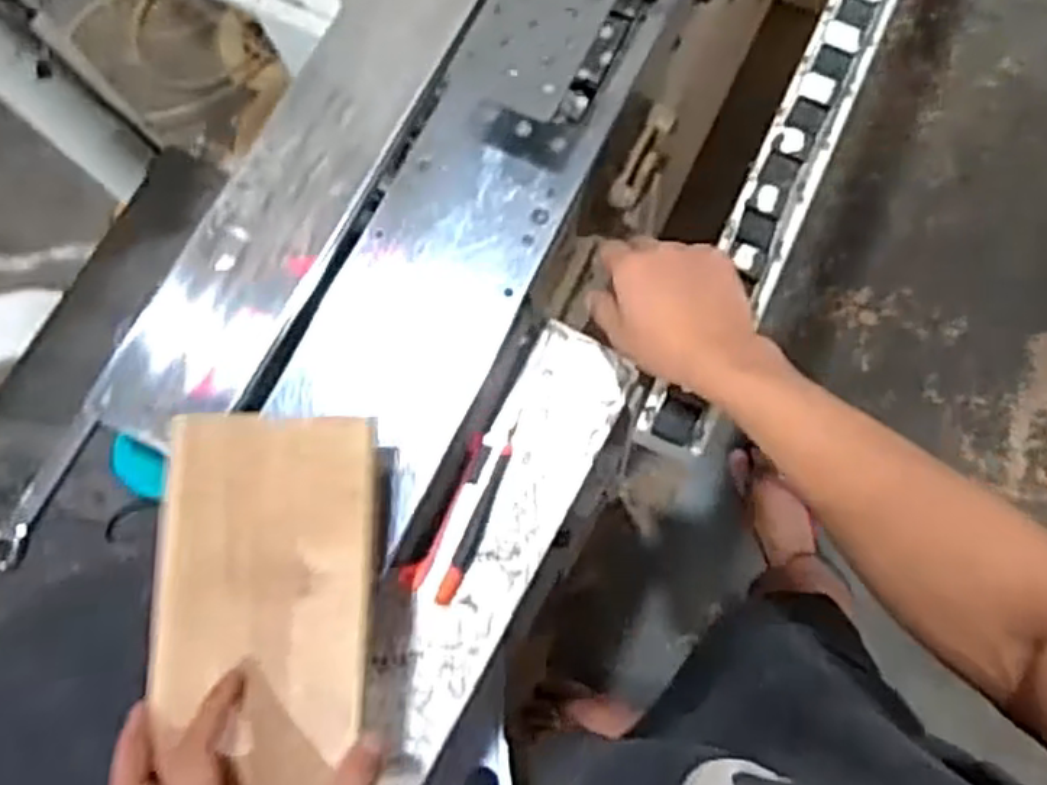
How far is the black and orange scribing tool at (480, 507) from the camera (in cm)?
69.1
